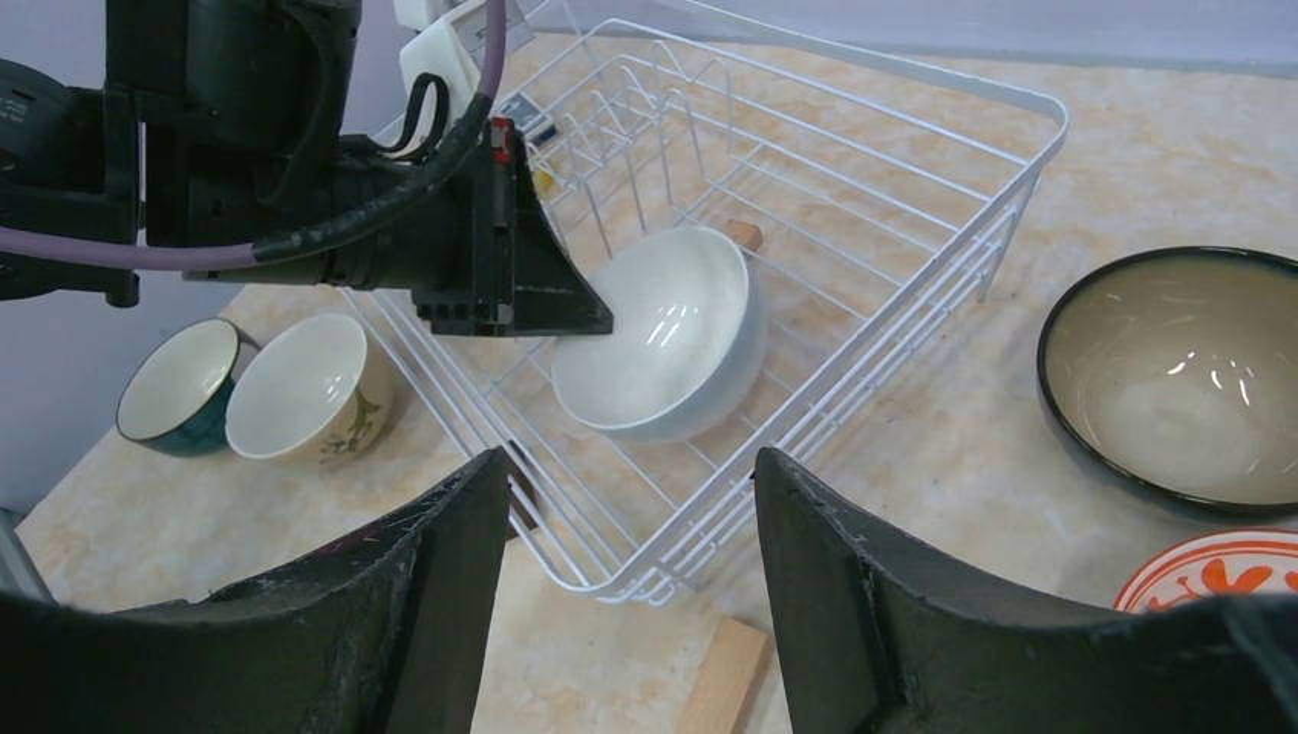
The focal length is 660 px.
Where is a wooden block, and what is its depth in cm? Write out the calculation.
Pixel: (737, 658)
Edges: (698, 673), (752, 695)
Size in pixels = √((752 - 698)² + (695 - 673)²) = 58 px
True size ≈ 2.7 cm
Distance = focal length · true size / size in pixels = 660 · 2.7 / 58 = 30.7 cm
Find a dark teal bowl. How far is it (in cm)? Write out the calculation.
Pixel: (178, 390)
Edges: (163, 453), (208, 320)
Size in pixels = √((208 - 163)² + (453 - 320)²) = 140 px
True size ≈ 11.4 cm
Distance = focal length · true size / size in pixels = 660 · 11.4 / 140 = 53.7 cm
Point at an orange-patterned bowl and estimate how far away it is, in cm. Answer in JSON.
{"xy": [1237, 561], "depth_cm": 24.1}
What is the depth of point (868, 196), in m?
0.456
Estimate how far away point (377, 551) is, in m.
0.087
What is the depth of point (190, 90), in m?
0.210
